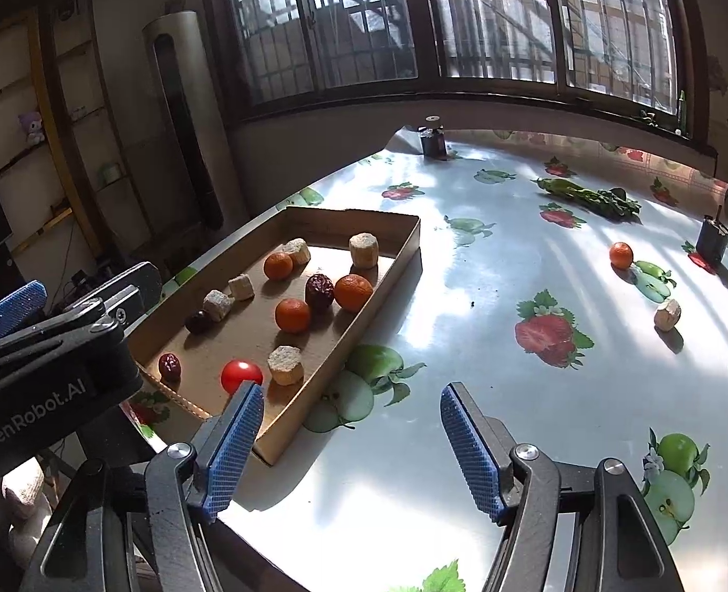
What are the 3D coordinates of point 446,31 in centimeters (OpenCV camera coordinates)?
(40.0, -122.8, 108.7)

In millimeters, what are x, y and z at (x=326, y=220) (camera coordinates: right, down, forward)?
(-50, -102, 427)

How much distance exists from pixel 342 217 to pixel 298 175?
5.239ft

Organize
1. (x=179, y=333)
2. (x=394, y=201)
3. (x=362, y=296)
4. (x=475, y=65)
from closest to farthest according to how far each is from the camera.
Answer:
(x=362, y=296) → (x=179, y=333) → (x=394, y=201) → (x=475, y=65)

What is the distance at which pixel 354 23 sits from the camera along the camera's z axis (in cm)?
124.2

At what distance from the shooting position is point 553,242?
0.356m

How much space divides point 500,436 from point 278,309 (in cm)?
23.1

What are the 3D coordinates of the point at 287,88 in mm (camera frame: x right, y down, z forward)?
(-476, -1340, 1722)

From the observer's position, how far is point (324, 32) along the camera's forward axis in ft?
4.387

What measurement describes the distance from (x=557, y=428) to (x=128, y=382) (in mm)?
235

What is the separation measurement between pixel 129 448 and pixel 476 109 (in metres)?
1.484

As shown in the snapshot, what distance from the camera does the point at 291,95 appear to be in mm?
1673

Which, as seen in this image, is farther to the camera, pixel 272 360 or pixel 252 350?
pixel 252 350

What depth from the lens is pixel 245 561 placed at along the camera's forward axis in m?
0.119

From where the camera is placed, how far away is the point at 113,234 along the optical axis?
1.494 meters

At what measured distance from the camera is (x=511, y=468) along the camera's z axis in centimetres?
6.7

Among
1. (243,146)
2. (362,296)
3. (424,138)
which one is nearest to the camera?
(362,296)

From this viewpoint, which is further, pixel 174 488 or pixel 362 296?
pixel 362 296

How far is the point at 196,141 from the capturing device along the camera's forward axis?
61.28 inches

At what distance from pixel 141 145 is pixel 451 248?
197.8 centimetres

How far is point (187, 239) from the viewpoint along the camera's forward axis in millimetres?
1425

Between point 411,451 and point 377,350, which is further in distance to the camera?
point 377,350

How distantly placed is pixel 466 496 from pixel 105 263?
1.993 metres
